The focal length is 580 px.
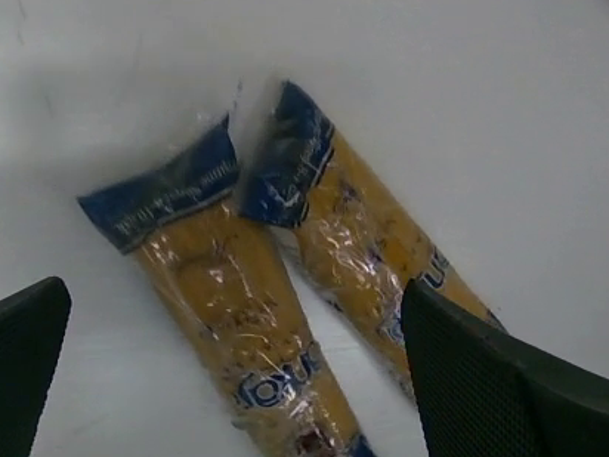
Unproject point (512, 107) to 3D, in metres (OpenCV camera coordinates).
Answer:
(0.128, -0.075, 0.371)

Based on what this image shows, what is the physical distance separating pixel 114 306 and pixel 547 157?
28.7 cm

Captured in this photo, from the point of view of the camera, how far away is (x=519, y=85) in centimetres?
37.0

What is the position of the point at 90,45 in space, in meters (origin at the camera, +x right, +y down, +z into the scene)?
(-0.099, -0.085, 0.259)

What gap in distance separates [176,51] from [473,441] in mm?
233

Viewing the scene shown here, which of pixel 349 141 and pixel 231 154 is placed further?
pixel 349 141

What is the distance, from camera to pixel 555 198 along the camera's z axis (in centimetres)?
40.1

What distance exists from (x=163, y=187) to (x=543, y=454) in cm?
20.8

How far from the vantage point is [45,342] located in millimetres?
129

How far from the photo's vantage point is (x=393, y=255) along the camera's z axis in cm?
31.2

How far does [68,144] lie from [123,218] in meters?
0.048

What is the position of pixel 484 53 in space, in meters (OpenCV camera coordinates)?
(0.106, -0.104, 0.355)

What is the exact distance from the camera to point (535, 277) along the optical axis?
0.406 m

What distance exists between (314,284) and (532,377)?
0.234 metres

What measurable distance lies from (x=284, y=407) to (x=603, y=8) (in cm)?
32.3

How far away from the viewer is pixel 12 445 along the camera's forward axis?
0.366ft

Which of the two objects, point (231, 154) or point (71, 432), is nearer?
point (231, 154)

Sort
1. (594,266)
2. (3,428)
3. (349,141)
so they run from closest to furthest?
(3,428) < (349,141) < (594,266)

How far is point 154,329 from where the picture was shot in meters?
0.297

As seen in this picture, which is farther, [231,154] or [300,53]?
[300,53]

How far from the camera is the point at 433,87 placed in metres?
0.344

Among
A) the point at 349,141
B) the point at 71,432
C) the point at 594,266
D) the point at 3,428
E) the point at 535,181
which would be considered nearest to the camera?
the point at 3,428

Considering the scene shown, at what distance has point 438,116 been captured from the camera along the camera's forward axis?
1.144ft
